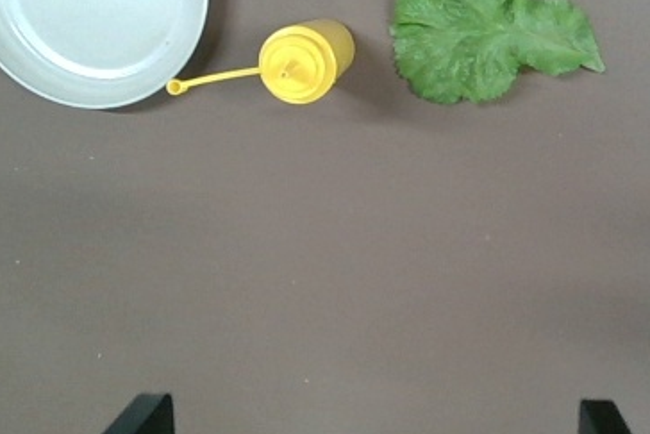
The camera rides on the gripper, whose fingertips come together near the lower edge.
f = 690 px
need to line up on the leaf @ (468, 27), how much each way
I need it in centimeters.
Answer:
Adjust 4.7 centimetres to the right and 12.2 centimetres up.
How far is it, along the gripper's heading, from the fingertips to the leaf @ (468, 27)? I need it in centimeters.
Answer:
39.4 centimetres more.
